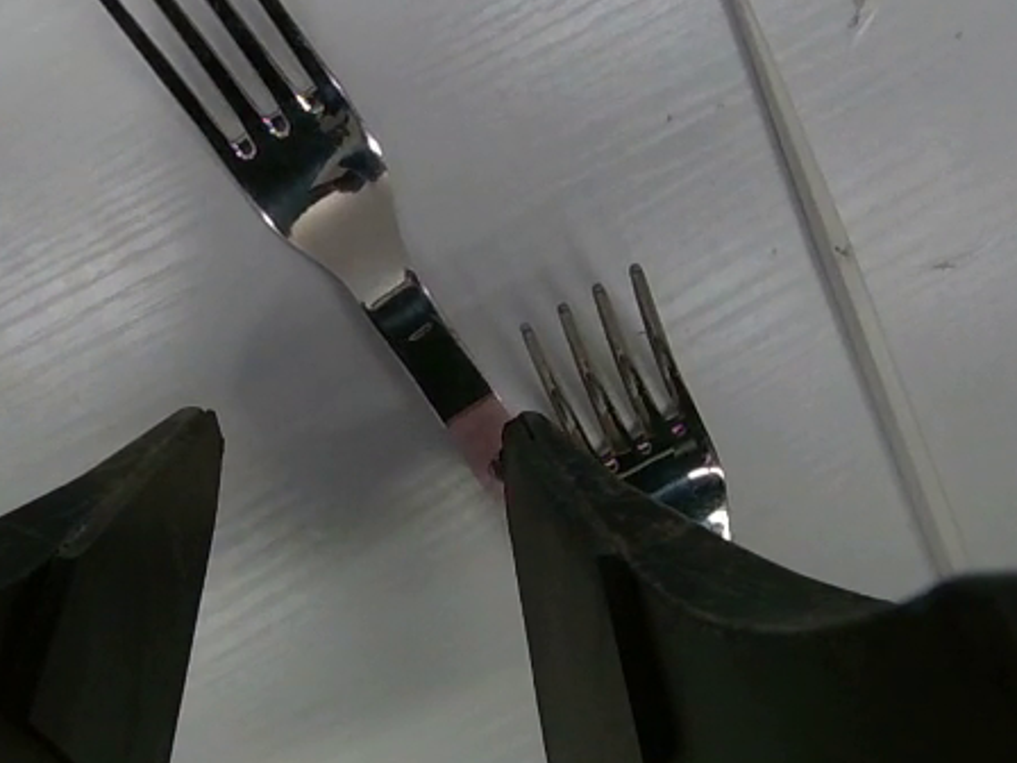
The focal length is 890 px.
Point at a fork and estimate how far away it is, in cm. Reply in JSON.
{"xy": [305, 157], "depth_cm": 14.9}
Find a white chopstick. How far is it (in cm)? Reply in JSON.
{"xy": [925, 491], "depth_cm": 17.3}
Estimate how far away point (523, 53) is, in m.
0.147
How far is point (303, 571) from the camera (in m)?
0.171
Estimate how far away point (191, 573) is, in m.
0.131
